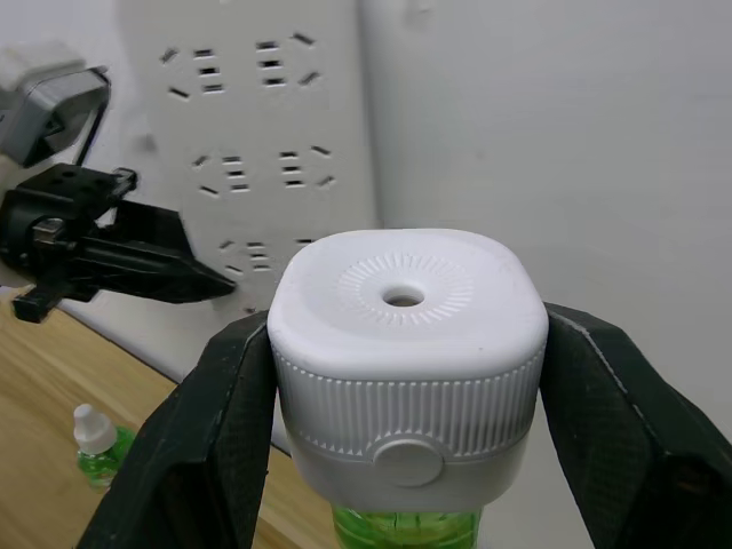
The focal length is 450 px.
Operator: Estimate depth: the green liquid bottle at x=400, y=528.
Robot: About 9.3 cm.
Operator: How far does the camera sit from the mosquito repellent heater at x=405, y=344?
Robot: About 7.6 cm.
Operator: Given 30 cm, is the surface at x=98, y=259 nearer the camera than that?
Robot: Yes.
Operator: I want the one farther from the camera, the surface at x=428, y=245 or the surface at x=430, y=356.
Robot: The surface at x=428, y=245.
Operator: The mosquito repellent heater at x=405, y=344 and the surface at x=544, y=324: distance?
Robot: About 2.8 cm.
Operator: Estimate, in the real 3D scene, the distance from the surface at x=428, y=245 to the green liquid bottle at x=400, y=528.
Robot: About 6.5 cm.
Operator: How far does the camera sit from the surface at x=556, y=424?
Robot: About 8.3 cm.
